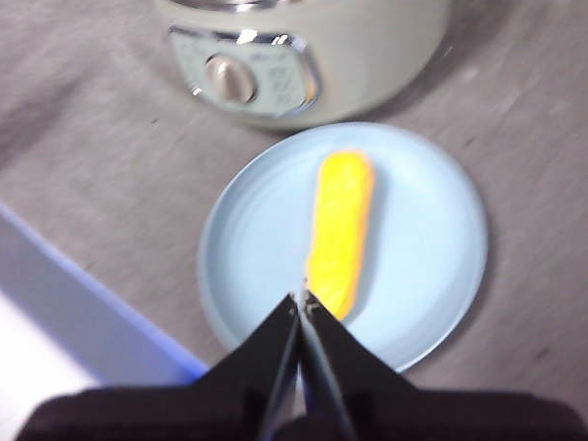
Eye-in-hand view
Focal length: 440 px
Query: How far is the steamer seen at 370,55 from where the picture was taken? Answer in centimetres.
Result: 32 centimetres
Query: please estimate depth for the plate seen at 429,230
Answer in centimetres.
Result: 32 centimetres
Query: Which is the more distant of pixel 274,118 and the corn seen at 340,232?
Result: pixel 274,118
Query: What distance is pixel 174,177 from the camera at? Answer in centimetres.
Result: 40 centimetres
Query: how far is it the steamer seen at 370,55 to the plate seen at 429,230
Answer in centimetres.
Result: 13 centimetres
Query: distance camera pixel 340,5
Answer in centimetres.
Result: 28 centimetres
Query: distance from camera to pixel 380,203? Answer in centimetres.
Result: 34 centimetres
Query: I want the depth gap: how far behind pixel 216,69 is pixel 1,130? Answer in centimetres.
Result: 18 centimetres
